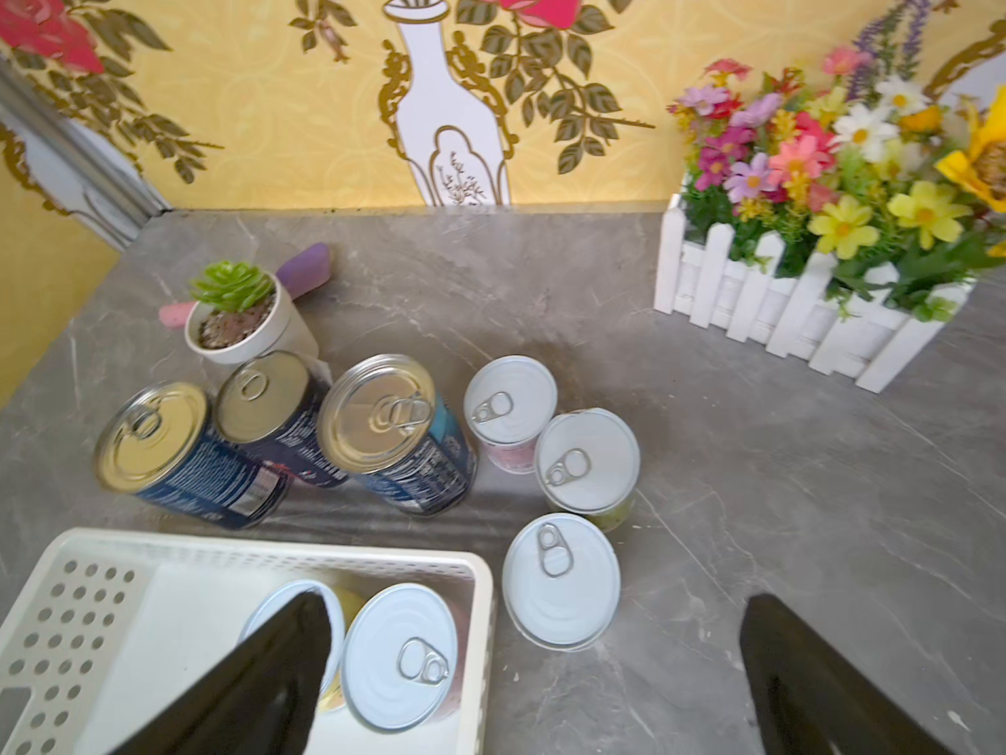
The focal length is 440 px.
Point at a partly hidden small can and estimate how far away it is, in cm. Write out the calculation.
Position in the image: (510, 396)
Edges: (464, 396), (547, 424)
Size in pixels = √((547 − 464)² + (424 − 396)²) = 88 px
True size ≈ 7.2 cm
Distance = focal length × true size / size in pixels = 440 × 7.2 / 88 = 36.0 cm
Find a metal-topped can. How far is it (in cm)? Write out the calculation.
Position in the image: (271, 396)
Edges: (269, 463), (312, 373)
Size in pixels = √((312 − 269)² + (463 − 373)²) = 100 px
True size ≈ 7.3 cm
Distance = focal length × true size / size in pixels = 440 × 7.3 / 100 = 32.1 cm
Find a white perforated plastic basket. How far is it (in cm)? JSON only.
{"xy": [131, 609], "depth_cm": 36.6}
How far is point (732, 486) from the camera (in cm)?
35.6
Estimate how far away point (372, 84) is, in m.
0.491
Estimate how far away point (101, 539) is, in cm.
33.4
